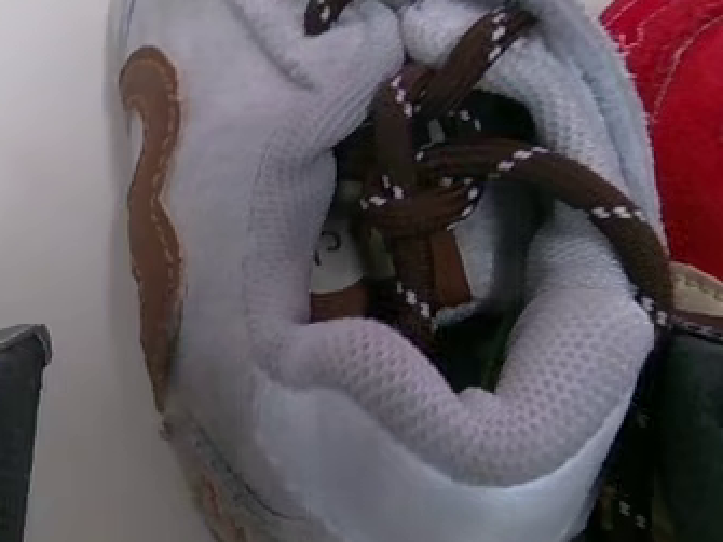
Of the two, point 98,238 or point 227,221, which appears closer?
point 227,221

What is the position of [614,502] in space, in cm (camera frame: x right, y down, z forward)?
(2.7, 2.5, 9.4)

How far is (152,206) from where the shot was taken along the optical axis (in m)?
0.089

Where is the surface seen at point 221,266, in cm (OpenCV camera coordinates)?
(-1.3, -0.1, 7.9)

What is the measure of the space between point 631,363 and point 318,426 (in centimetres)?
3.0

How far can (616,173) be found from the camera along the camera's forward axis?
0.299 ft

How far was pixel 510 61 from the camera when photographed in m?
0.089

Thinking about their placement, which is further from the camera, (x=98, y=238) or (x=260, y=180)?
(x=98, y=238)

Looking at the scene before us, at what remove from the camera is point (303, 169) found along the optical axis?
3.22 inches

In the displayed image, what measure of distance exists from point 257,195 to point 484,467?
0.105 feet

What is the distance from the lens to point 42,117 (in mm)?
147

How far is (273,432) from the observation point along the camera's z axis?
0.241ft

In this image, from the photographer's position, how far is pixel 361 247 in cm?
9.2

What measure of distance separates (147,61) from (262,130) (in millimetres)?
29

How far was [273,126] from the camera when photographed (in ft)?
0.270

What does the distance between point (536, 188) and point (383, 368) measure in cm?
2.8

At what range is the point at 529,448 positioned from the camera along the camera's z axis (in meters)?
0.073

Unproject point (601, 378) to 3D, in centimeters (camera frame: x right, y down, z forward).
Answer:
(2.1, 1.0, 7.9)

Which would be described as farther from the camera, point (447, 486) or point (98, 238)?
point (98, 238)

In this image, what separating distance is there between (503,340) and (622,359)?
0.041 feet
